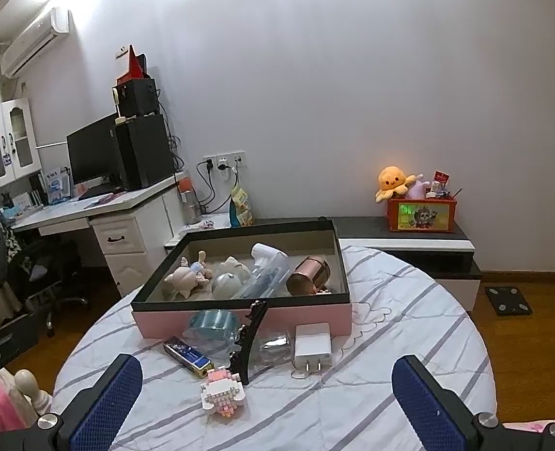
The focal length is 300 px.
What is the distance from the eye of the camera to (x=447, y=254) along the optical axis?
3.749 feet

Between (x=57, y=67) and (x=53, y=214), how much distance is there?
4.009 ft

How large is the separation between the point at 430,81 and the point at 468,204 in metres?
0.68

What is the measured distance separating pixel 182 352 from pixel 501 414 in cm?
115.3

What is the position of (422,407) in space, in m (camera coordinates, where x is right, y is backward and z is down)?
(0.048, -0.074, 0.056)

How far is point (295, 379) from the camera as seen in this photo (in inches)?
10.96

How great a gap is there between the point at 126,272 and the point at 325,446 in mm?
1426

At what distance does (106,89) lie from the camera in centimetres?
158.9

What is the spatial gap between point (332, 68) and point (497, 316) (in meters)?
1.50

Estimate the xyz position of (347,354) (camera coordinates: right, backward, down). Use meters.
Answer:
(0.078, -0.299, 0.139)

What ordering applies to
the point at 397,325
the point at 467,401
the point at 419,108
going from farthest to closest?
the point at 419,108
the point at 397,325
the point at 467,401

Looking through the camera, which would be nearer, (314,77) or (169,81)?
(314,77)

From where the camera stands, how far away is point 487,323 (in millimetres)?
1165

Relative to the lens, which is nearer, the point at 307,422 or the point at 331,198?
the point at 307,422

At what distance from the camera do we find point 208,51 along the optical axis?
1.40m

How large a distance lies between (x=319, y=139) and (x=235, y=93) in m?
0.50

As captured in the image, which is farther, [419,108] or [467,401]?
[419,108]

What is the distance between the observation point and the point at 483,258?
4.765 ft

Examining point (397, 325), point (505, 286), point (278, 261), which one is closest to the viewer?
point (397, 325)

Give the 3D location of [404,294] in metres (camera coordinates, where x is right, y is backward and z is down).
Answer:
(0.178, -0.383, 0.091)

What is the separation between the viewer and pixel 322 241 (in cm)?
53.5

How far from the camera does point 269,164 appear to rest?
5.178 ft

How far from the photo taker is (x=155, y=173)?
1471 millimetres
